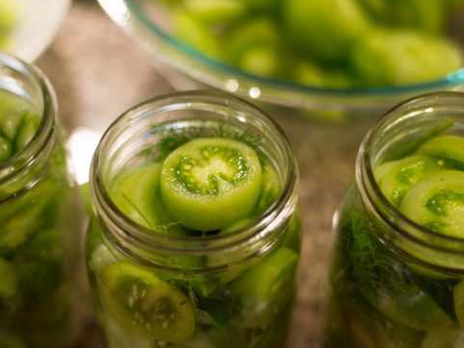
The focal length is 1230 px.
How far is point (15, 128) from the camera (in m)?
0.545
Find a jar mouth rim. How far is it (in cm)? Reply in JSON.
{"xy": [207, 239], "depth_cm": 48.2}
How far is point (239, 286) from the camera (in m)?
0.505
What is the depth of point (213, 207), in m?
0.497
